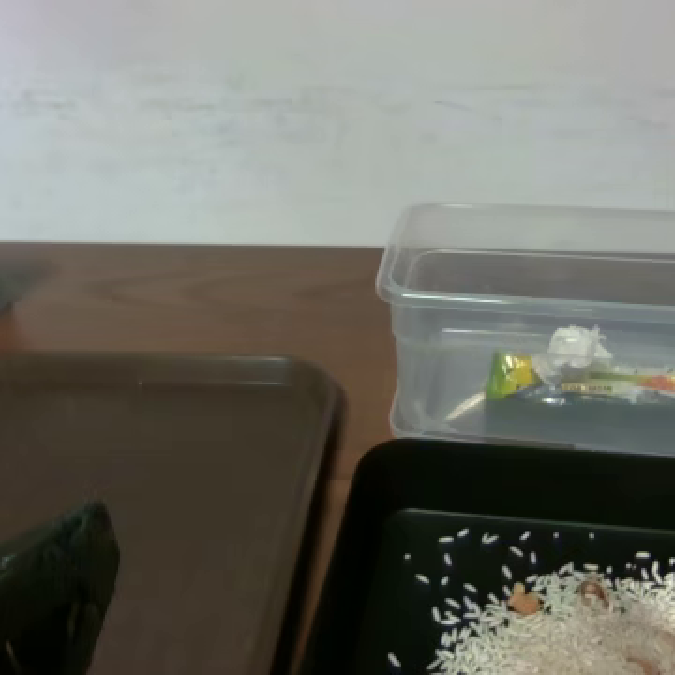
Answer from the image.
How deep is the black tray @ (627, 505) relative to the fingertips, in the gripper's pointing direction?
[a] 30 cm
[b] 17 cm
[b]

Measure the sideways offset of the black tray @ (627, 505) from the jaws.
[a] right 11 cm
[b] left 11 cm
[a]

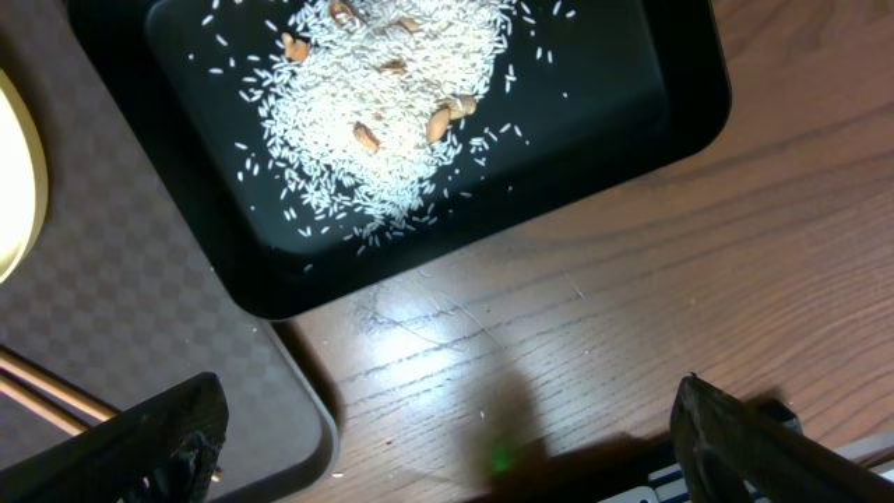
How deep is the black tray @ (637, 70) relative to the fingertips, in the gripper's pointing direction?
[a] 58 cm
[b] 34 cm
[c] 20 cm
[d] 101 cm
[c]

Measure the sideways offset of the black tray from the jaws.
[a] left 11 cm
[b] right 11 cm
[b]

